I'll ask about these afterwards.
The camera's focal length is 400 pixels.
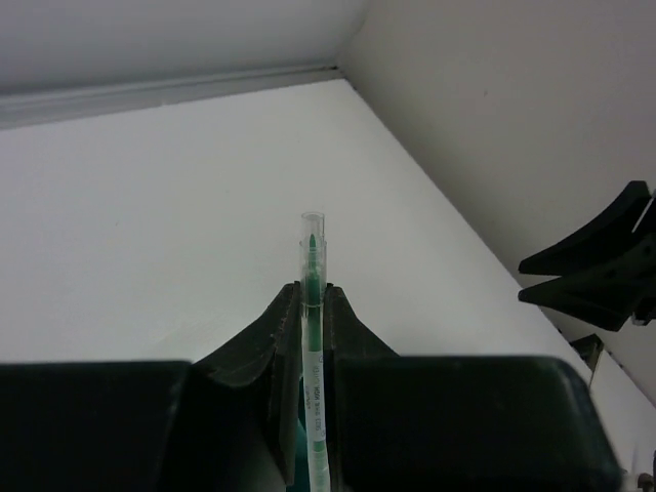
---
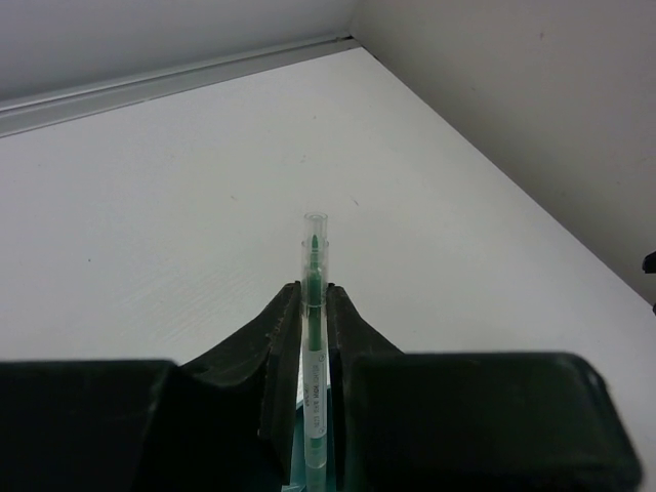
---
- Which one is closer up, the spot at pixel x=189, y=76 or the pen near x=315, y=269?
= pen near x=315, y=269
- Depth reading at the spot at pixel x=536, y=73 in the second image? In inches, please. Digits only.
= 22.9
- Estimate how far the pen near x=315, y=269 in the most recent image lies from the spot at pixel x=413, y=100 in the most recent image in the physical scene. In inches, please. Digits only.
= 21.3
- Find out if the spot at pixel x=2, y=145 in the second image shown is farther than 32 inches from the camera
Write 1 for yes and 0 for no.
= 0
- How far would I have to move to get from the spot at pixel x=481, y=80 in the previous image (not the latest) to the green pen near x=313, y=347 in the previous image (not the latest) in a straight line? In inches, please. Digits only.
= 27.6
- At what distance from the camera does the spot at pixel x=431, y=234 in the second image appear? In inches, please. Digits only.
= 18.1
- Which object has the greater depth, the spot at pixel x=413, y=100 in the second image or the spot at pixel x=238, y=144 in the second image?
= spot at pixel x=413, y=100 in the second image
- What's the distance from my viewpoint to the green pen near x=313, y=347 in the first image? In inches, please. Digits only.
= 5.4
